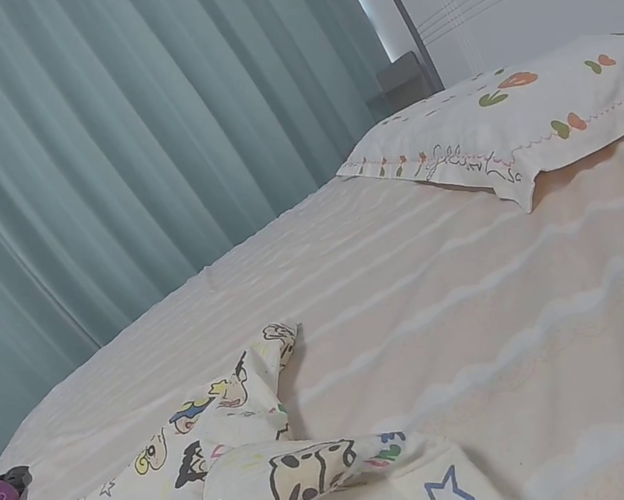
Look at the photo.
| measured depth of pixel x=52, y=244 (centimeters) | 138.0 |
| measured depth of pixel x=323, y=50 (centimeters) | 146.2 |
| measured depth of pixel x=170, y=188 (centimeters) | 142.4 |
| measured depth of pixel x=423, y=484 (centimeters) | 12.0 |
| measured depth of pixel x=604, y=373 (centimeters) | 12.9 |
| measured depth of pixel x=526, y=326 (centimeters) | 18.7 |
